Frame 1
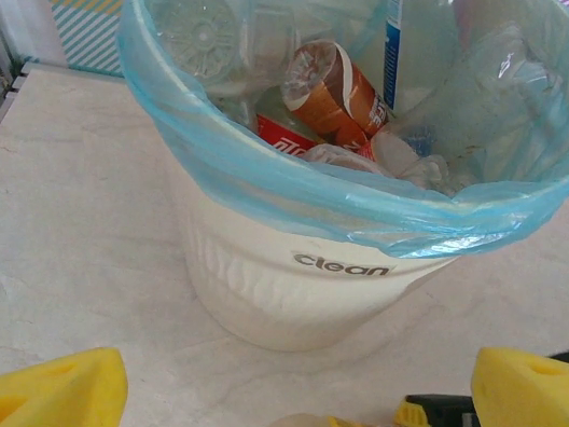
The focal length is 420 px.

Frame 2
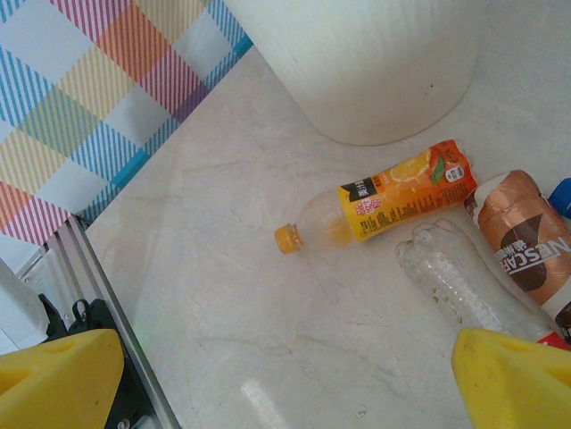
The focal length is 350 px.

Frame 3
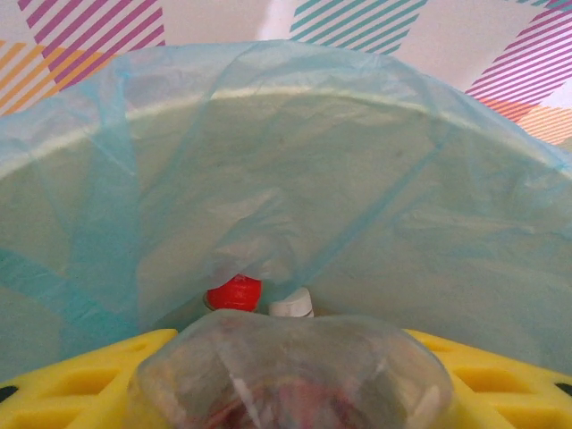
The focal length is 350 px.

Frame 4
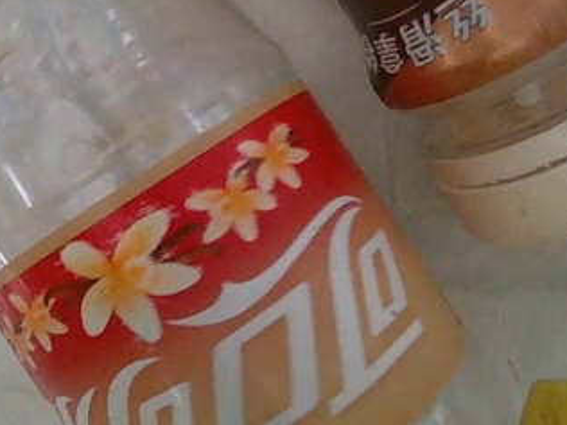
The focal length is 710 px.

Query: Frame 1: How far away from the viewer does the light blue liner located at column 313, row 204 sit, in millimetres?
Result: approx. 158 mm
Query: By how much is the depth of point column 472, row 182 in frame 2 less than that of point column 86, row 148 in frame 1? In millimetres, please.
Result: 190 mm
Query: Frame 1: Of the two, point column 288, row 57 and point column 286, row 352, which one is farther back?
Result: point column 286, row 352
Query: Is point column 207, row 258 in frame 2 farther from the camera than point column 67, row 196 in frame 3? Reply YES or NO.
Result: YES
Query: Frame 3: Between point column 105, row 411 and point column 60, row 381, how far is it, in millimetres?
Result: approx. 17 mm
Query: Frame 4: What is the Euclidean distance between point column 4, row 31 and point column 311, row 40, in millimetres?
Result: approx. 64 mm
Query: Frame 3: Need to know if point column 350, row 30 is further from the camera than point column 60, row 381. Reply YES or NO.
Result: YES
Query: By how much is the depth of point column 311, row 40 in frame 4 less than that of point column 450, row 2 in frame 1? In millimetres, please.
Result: 167 mm
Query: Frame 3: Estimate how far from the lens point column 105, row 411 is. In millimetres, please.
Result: approx. 56 mm
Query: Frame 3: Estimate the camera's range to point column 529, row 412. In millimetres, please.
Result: approx. 57 mm
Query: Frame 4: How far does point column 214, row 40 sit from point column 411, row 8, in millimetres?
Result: approx. 29 mm
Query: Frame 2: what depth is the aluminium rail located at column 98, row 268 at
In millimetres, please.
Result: approx. 560 mm
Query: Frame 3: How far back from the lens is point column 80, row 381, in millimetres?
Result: approx. 70 mm
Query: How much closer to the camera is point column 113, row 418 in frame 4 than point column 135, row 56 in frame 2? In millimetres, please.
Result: 482 mm
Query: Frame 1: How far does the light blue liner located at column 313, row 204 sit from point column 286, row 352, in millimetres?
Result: approx. 291 mm
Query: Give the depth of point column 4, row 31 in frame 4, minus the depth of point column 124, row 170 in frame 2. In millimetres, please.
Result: -580 mm
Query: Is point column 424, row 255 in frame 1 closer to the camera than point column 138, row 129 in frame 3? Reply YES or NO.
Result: NO
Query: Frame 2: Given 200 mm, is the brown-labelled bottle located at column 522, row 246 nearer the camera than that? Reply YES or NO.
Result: NO
